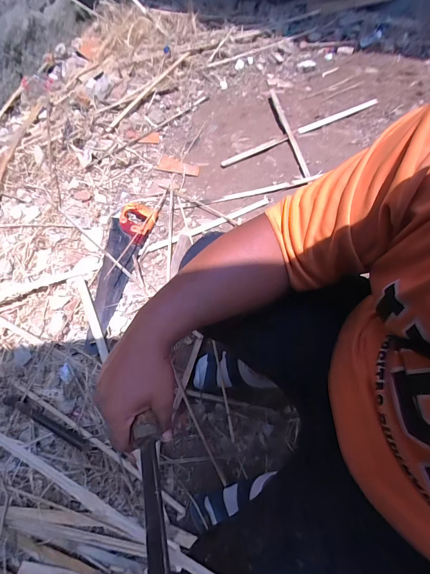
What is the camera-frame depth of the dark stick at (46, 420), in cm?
73.1
